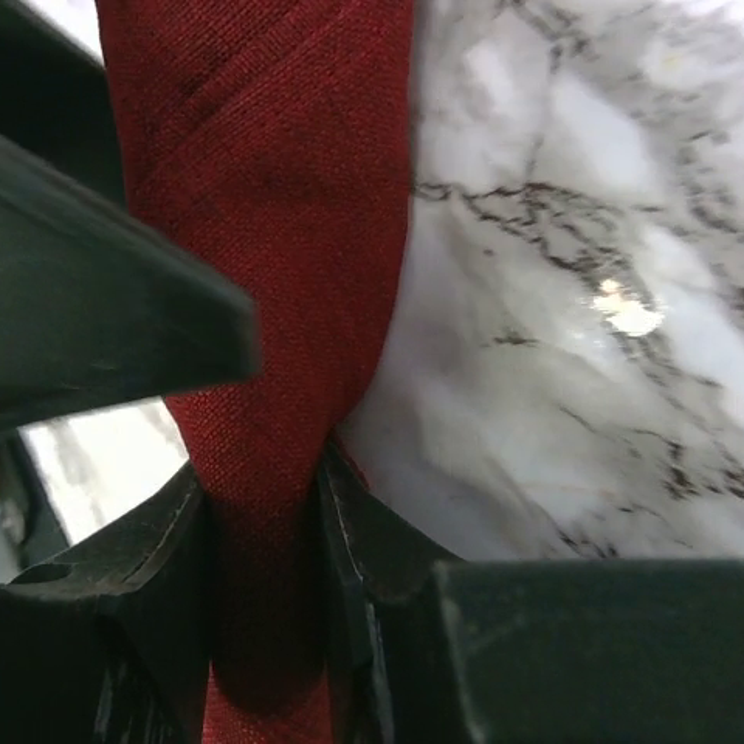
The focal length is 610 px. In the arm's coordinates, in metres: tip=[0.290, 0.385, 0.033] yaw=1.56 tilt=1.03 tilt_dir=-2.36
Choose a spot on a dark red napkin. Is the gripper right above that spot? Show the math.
Dark red napkin: pixel (261, 109)
Where the gripper would land: (316, 441)
Error right in the image: about 0.024 m, after correcting for the viewing angle (in raw pixels, the point is left of the landing spot)
Error up in the image: about 0.073 m
Image right, in the arm's axes = (cos(yaw), sin(yaw)) = (cos(1.56), sin(1.56)) = (0.011, 1.000)
Image up, in the arm's axes = (-sin(yaw), cos(yaw)) = (-1.000, 0.011)
Move = error right * image right + error up * image up = 0.024 * (0.011, 1.000) + 0.073 * (-1.000, 0.011) = (-0.073, 0.025) m
Goal = tip + move = (0.290, 0.385) + (-0.073, 0.025) = (0.217, 0.410) m
Distance to move = sqrt((-0.073)^2 + 0.025^2) = 0.077 m
Lined up (within 0.02 m)? 0.077 >= 0.02, so no
